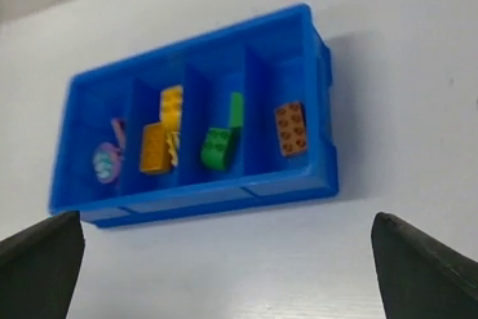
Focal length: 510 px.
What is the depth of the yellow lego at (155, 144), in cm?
67.3
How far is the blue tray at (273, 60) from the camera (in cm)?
60.5
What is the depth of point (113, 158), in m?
0.657
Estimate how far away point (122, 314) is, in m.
0.610
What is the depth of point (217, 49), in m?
0.603
